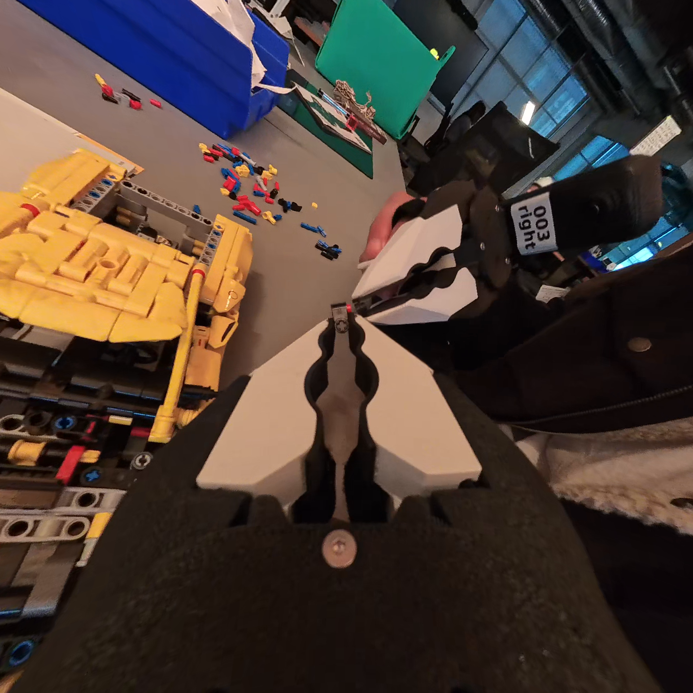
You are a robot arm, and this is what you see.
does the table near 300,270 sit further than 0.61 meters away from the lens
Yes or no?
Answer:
no
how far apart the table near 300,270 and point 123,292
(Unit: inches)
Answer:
8.1 inches
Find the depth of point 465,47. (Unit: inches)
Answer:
179.2 inches
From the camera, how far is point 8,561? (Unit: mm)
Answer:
101 millimeters
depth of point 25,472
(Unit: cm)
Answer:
11.2 centimeters
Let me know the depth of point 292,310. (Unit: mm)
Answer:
272 millimeters
